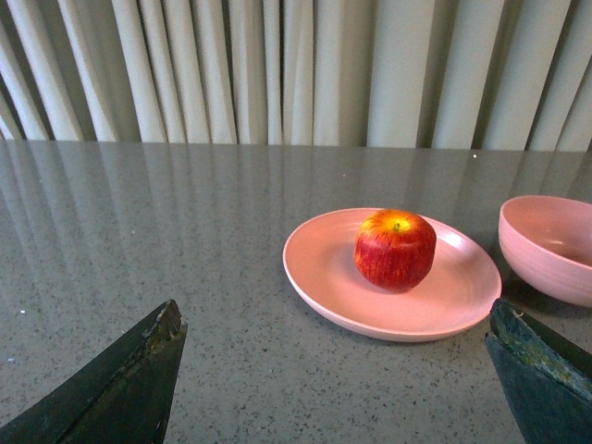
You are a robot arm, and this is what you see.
From where the picture was taken, the spot at (145, 132) is about 74.8 centimeters away.
The distance between the camera and the plate seen at (324, 287) comes out to 34.0 centimeters.
The spot at (519, 137) sits 70.7 centimeters from the camera.
The camera sees the spot at (143, 49) at a depth of 66.9 centimeters.
The spot at (547, 104) and the plate seen at (324, 287) are 62.7 centimeters apart.
